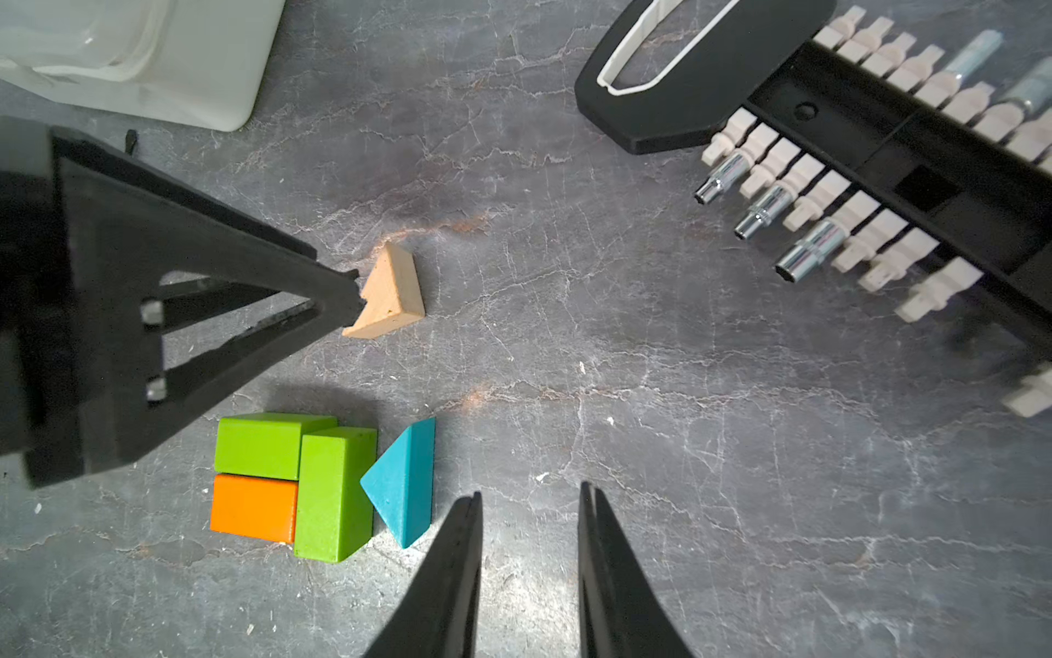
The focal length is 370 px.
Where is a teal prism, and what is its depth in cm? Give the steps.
Position in the image: (401, 485)
Edge pixels: (360, 481), (433, 483)
Size in the image = √((433 - 360)² + (483 - 481)²) = 73 px
Physical size ≈ 3.9 cm
Depth = focal length · physical size / size in the image = 370 · 3.9 / 73 = 19.8 cm
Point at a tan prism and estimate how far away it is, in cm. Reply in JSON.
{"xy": [390, 297], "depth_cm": 21.2}
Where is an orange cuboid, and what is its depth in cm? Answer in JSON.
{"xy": [252, 507], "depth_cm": 21.4}
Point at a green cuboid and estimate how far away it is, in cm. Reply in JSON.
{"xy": [335, 493], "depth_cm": 20.3}
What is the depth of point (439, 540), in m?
0.079
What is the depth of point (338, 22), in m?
0.281
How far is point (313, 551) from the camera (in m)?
0.202
